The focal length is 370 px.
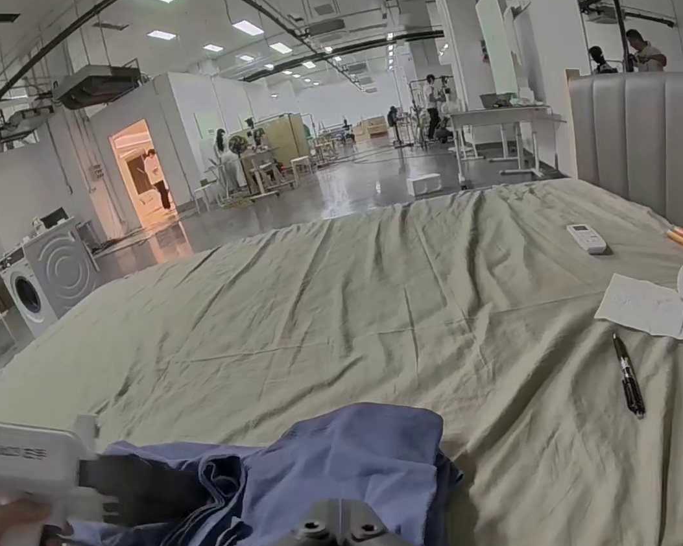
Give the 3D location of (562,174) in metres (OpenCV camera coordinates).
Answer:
(2.058, -1.017, 3.056)

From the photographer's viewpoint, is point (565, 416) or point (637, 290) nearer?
point (565, 416)

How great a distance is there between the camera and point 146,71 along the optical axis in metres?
6.463

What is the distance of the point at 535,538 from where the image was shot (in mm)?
198

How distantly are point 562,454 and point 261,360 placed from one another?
1.336 feet

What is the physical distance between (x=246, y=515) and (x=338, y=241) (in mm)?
760

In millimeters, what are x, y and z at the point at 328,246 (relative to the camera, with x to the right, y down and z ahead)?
(-33, -69, 936)

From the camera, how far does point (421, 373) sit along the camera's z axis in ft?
1.350

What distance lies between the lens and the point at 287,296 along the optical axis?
2.330 ft

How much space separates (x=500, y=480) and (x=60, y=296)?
10.045 ft

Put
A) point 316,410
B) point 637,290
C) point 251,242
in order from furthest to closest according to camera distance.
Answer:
point 251,242 → point 637,290 → point 316,410

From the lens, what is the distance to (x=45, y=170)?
5976mm

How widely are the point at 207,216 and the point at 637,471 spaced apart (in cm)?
618.3

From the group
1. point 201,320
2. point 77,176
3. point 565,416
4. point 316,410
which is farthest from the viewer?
point 77,176

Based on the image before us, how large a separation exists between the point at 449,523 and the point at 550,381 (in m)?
0.197

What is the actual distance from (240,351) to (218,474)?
279 mm

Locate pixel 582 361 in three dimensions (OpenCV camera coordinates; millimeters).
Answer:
(278, 89, 355)

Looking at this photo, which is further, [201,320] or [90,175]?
[90,175]

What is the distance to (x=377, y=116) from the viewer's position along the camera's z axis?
7267 millimetres

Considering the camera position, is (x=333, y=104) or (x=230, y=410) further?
(x=333, y=104)

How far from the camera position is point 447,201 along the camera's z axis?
1087 mm

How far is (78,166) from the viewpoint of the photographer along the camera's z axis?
624.3 centimetres

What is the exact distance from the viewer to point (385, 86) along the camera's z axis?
705.5 cm
